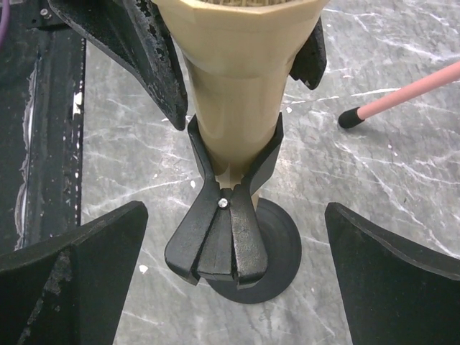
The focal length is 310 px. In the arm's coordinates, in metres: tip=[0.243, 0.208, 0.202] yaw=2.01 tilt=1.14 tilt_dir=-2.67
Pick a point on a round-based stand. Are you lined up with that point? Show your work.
Round-based stand: at (281, 237)
Going straight down, the gripper lands at: (233, 210)
Offset right in the image ≈ 0.028 m
Offset up in the image ≈ -0.002 m
Image right, in the arm's axes = (cos(yaw), sin(yaw)) = (cos(2.01), sin(2.01)) = (-0.425, 0.905)
Image up, in the arm's axes = (-sin(yaw), cos(yaw)) = (-0.905, -0.425)
Move = offset right · image right + offset up · image up = 0.028 · (-0.425, 0.905) + (-0.002) · (-0.905, -0.425) = (-0.010, 0.026) m
New position = tip + move = (0.243, 0.208) + (-0.010, 0.026) = (0.233, 0.234) m
Distance to move = √((-0.010)² + 0.026²) = 0.028 m
Lined up (within 0.02 m)? 0.028 ≥ 0.02, so no
